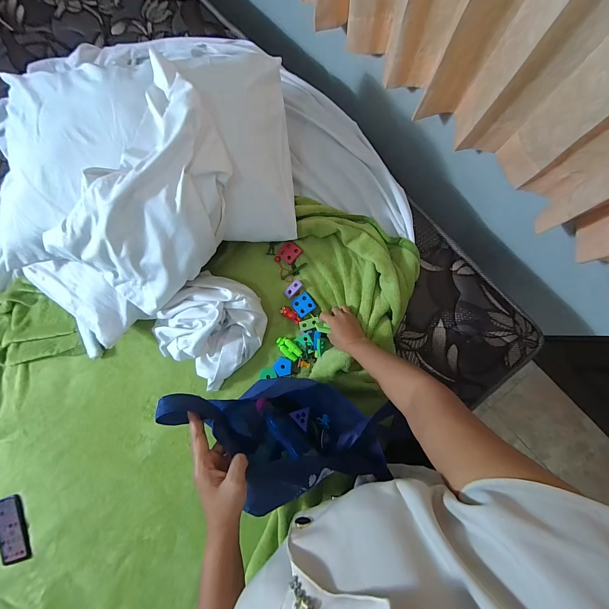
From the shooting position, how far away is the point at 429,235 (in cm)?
76.0

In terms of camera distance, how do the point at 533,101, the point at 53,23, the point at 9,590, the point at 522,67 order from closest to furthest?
the point at 522,67 < the point at 533,101 < the point at 9,590 < the point at 53,23

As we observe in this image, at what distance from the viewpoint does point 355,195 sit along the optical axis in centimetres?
77.5

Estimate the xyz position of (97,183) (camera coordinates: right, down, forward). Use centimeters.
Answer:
(-37.7, -22.0, 51.4)

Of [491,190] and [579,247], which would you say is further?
[491,190]

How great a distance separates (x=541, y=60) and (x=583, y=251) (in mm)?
378

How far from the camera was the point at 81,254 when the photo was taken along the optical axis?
22.92 inches

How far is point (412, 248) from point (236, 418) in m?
0.57

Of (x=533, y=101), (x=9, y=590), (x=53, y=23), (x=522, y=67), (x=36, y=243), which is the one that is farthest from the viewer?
(x=53, y=23)

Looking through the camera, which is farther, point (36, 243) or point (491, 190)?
point (491, 190)

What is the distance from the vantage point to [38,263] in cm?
68.4

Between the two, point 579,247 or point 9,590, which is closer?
point 579,247

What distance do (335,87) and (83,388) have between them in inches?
49.28

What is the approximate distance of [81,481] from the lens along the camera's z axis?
30.54 inches

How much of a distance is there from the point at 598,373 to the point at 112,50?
1949 millimetres

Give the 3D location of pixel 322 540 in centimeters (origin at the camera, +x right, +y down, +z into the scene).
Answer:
(1.6, 21.1, 25.3)

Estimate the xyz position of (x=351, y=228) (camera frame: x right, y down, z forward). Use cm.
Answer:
(11.9, -19.3, 71.9)

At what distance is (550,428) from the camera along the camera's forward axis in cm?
118.1

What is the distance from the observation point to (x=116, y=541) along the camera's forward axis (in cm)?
72.9

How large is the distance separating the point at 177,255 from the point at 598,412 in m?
1.60

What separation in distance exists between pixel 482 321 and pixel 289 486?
61.5 centimetres

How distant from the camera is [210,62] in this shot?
0.62 metres

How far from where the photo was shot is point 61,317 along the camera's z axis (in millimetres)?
819
